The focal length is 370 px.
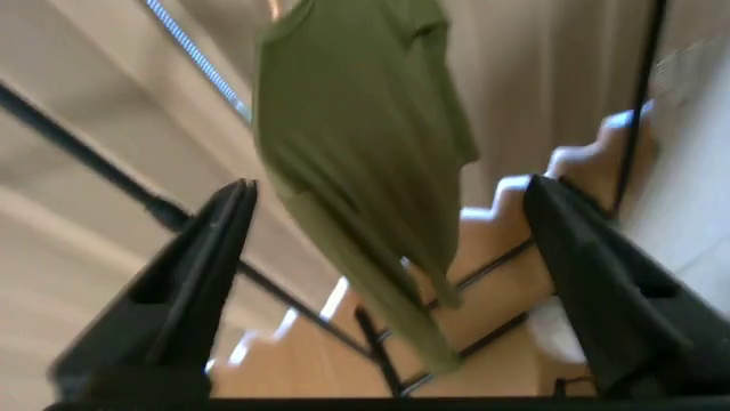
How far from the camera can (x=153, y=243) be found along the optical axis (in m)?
0.795

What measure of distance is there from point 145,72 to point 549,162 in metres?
0.978

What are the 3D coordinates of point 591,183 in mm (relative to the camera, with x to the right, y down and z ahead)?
(665, -63, 1075)

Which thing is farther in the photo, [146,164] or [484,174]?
[484,174]

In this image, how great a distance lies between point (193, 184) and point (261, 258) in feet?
0.983

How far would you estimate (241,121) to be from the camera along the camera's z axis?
670 millimetres

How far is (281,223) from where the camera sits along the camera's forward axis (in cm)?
92.5

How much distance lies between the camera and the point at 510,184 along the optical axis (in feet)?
3.428

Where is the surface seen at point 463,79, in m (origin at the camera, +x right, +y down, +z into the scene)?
(0.193, -0.241, 0.711)

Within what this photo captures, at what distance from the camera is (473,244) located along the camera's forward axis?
1146 mm

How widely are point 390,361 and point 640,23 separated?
3.274 ft

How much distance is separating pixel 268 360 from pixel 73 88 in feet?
3.052

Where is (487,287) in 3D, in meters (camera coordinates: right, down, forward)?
(0.361, 0.239, 1.075)

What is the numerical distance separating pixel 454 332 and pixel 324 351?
389 millimetres

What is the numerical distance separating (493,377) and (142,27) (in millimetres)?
1049

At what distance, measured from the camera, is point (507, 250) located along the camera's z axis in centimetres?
110.3

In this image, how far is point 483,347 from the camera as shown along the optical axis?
100.0cm

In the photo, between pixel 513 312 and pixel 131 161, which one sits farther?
pixel 513 312

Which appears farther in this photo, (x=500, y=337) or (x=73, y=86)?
(x=500, y=337)

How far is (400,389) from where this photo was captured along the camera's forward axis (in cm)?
99.9

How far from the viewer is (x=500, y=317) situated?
102.1cm
